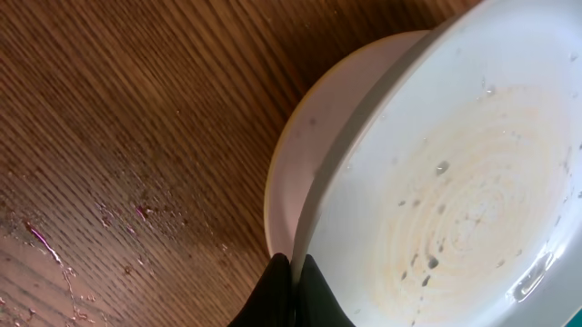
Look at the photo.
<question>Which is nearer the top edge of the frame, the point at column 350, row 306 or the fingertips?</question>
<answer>The fingertips.</answer>
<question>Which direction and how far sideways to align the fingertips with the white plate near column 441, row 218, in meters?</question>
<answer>Right: 0.058 m.</answer>
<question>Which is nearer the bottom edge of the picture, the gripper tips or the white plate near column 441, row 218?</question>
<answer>The gripper tips.</answer>
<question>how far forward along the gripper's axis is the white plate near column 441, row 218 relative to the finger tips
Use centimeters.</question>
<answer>2.2 cm.</answer>
